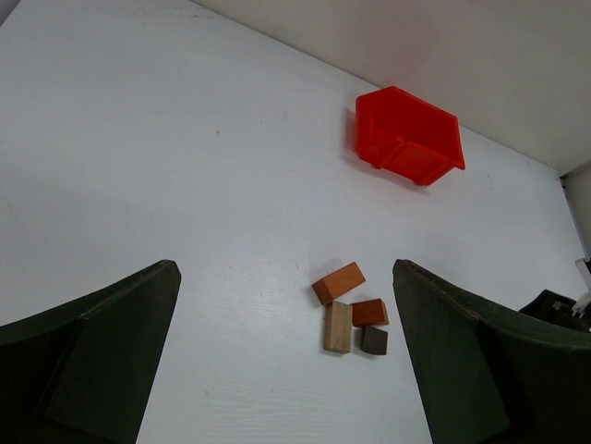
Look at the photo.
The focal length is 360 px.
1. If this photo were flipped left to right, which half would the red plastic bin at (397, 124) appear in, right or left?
left
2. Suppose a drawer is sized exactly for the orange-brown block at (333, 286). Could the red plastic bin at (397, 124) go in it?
no
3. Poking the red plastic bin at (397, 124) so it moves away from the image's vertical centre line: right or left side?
left
